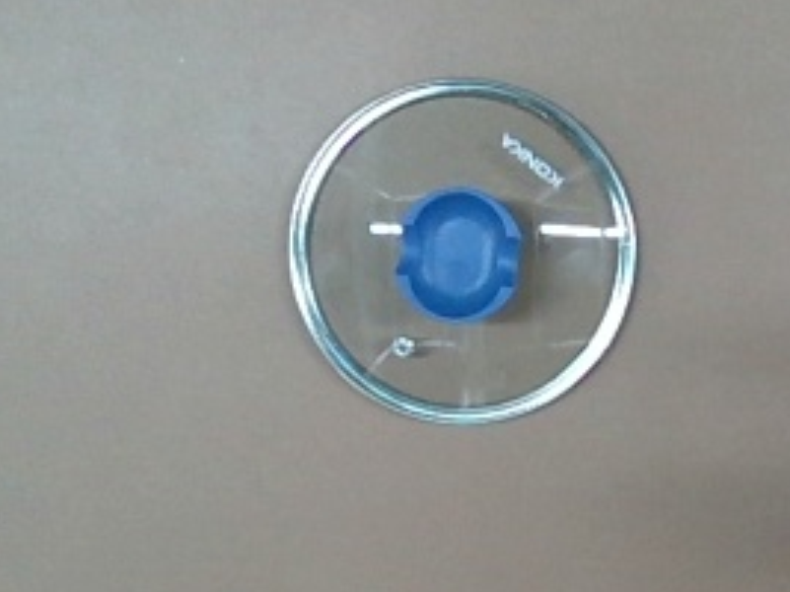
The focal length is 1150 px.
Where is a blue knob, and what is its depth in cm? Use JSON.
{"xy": [457, 270], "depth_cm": 52.2}
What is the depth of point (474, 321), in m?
0.580
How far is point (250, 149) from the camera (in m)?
0.569
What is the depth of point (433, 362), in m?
0.582
